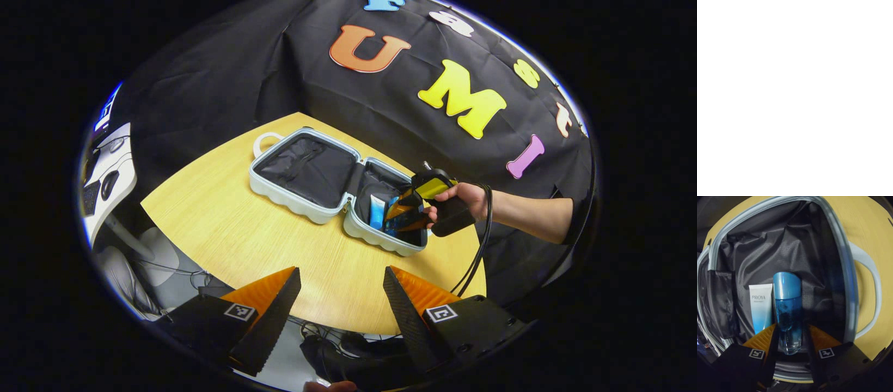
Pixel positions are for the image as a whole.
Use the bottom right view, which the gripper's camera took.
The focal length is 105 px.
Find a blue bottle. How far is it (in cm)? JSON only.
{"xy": [787, 303], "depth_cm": 12.6}
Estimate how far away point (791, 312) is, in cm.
12.7
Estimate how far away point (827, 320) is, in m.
0.14
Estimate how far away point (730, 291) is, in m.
0.21
